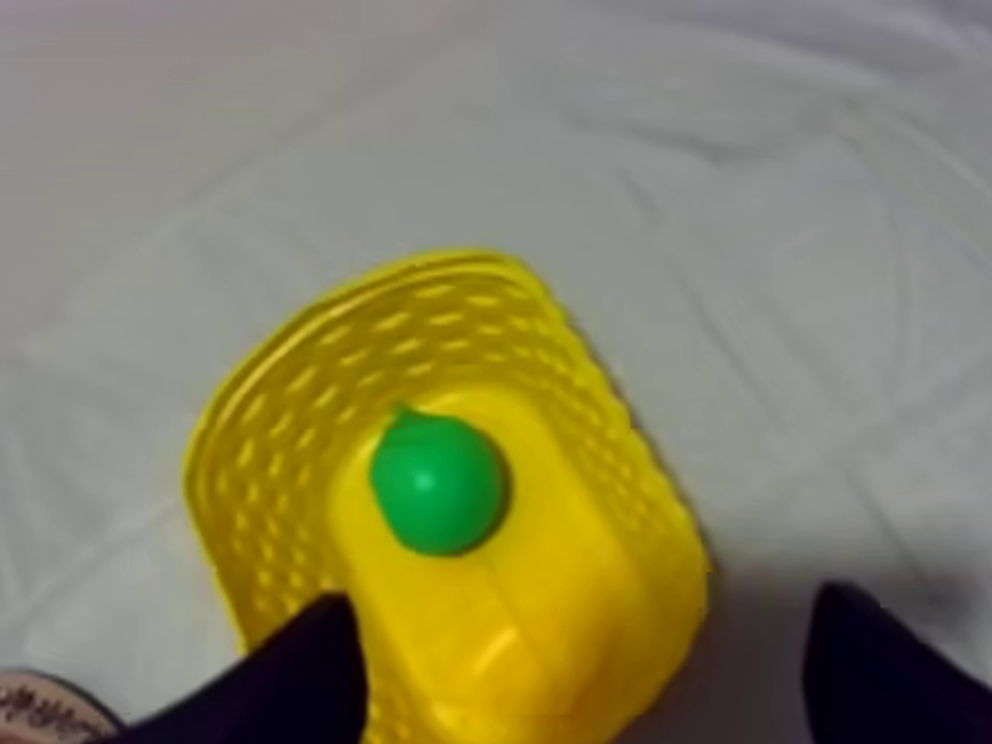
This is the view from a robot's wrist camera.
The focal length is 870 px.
Which side edge of the frame is the yellow basket at (x=291, y=403) farthest from: left or right?
Answer: Right.
Suppose a robot must pull the yellow basket at (x=291, y=403), not push it, so it lines up with the image centre. Which side of the yellow basket at (x=291, y=403) should the gripper hold, left or right?
Answer: Right.
